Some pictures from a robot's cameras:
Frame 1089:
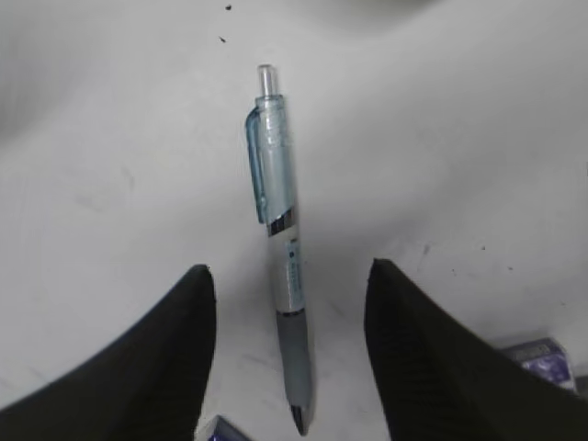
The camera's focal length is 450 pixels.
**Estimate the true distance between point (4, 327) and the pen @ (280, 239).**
0.114 meters

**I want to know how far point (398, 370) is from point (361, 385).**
0.088 meters

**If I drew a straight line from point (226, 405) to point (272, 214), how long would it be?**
0.079 meters

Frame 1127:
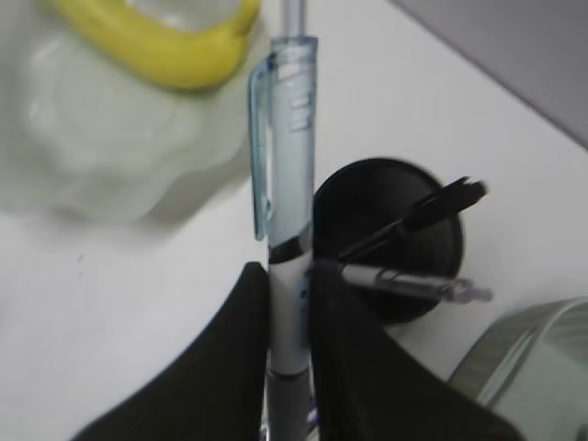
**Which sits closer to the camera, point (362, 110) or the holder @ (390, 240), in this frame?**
the holder @ (390, 240)

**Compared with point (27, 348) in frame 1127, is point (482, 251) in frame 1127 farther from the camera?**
yep

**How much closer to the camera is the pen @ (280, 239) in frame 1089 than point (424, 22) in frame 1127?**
0.204 meters

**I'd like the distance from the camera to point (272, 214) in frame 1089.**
0.162 meters

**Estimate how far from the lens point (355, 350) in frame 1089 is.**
0.172 meters

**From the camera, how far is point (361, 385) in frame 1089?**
0.174 meters

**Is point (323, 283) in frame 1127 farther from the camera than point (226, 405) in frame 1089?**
nope

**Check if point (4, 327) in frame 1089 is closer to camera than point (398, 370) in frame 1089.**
nope

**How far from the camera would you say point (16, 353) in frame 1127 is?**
0.288 meters

